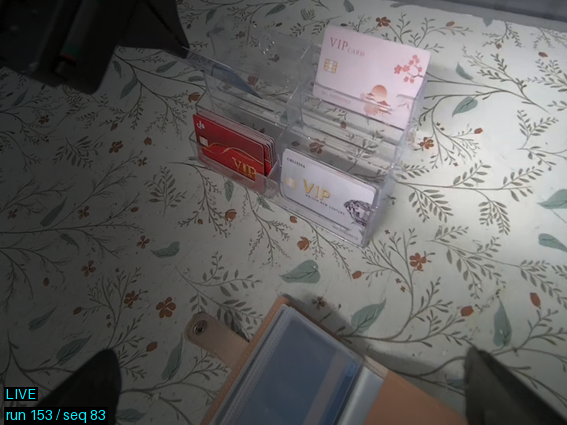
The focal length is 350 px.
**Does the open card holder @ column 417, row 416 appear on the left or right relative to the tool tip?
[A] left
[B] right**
[B]

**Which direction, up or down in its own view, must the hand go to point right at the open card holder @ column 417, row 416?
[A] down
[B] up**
[A]

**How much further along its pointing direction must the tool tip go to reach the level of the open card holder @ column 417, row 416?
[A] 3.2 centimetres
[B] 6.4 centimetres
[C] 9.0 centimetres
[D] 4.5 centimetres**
[B]

